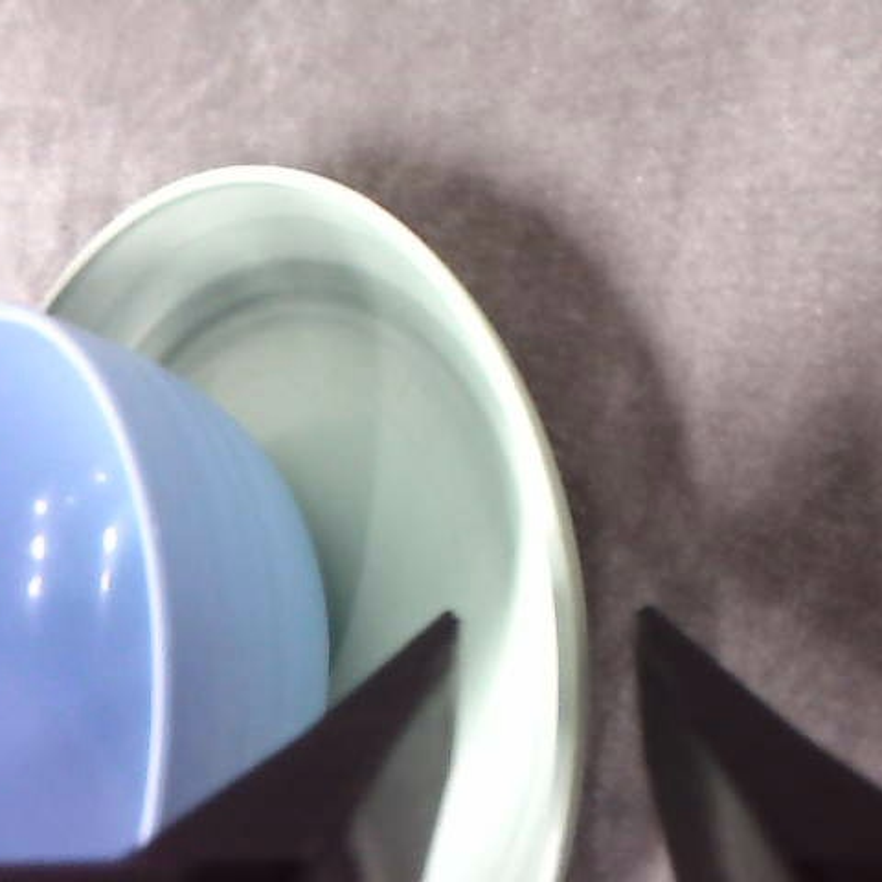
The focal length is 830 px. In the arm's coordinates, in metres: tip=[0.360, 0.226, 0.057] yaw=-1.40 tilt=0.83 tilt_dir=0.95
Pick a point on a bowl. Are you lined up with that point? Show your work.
Bowl: pixel (87, 587)
Spot straight below the gripper: (550, 637)
Offset right in the image: about -0.126 m
Offset up in the image: about 0.006 m
Image right, in the arm's axes = (cos(yaw), sin(yaw)) = (cos(-1.40), sin(-1.40)) = (0.170, -0.985)
Image up, in the arm's axes = (-sin(yaw), cos(yaw)) = (0.985, 0.170)
Move = offset right * image right + offset up * image up = -0.126 * (0.170, -0.985) + 0.006 * (0.985, 0.170) = (-0.016, 0.125) m
New position = tip + move = (0.360, 0.226) + (-0.016, 0.125) = (0.344, 0.351) m
Distance to move = sqrt((-0.016)^2 + 0.125^2) = 0.126 m
Lined up (within 0.02 m)? 0.126 >= 0.02, so no
